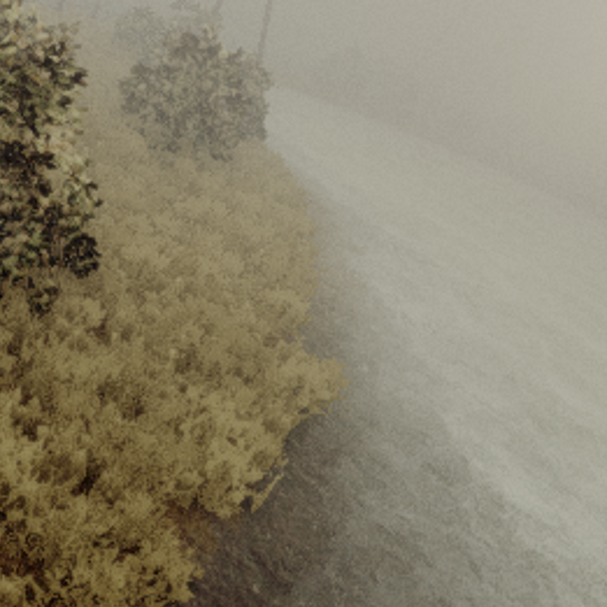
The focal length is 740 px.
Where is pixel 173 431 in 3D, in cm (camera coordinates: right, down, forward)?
(-123, 113, 708)

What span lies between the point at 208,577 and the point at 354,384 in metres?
4.97

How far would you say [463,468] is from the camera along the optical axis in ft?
34.4

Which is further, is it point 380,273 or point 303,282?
point 380,273

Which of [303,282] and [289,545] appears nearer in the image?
[289,545]

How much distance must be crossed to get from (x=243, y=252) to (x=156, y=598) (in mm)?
7051

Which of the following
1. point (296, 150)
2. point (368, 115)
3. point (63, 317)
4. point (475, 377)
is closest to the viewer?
point (63, 317)

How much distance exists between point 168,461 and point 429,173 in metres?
33.9

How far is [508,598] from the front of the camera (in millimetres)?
8474

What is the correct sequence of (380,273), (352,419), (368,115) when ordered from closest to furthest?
1. (352,419)
2. (380,273)
3. (368,115)

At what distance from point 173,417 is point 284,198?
9947 millimetres

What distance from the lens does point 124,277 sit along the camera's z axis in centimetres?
920

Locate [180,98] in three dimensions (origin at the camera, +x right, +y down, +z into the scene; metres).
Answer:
(-2.70, -4.54, 16.02)

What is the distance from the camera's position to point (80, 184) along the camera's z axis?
24.3 ft

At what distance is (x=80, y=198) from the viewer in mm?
7280

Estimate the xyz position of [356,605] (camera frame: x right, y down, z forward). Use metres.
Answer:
(0.33, 2.39, 7.03)

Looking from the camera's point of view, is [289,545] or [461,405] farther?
[461,405]

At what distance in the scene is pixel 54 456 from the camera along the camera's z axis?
19.6 feet

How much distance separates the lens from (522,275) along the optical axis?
25.1 metres

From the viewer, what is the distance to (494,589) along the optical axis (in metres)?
8.47

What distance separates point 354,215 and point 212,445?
578 inches
